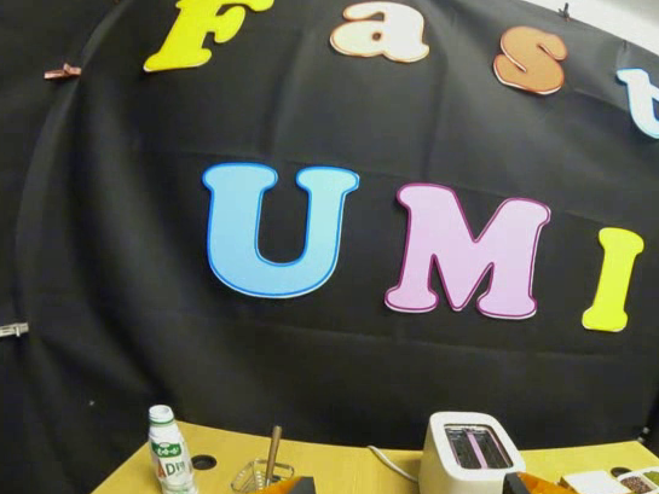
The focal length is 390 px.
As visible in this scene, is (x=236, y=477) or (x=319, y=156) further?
(x=319, y=156)

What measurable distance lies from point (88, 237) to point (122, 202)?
0.417ft

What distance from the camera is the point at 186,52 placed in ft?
2.664

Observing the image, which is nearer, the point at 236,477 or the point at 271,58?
the point at 236,477

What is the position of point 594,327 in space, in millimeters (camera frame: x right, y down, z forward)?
(657, 215, 799)

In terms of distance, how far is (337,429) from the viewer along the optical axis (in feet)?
2.784

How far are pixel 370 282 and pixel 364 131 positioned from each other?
0.379 m

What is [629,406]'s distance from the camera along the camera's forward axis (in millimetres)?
784

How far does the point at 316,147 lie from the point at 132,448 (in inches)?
37.83

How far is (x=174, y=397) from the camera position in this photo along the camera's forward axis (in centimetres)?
82.7

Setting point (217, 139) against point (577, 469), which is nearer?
point (577, 469)

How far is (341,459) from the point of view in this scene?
0.688 m

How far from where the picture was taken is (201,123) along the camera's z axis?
0.820m

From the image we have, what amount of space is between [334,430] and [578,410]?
654 millimetres

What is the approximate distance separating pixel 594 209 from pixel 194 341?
3.366 ft

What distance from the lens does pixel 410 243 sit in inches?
32.94

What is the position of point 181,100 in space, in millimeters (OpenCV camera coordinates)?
(-362, -396, 816)

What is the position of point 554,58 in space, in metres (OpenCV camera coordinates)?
(0.566, -0.636, 0.841)

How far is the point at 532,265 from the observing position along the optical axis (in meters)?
0.821

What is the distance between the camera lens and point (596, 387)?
79.1 centimetres

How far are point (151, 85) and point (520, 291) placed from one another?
1061mm
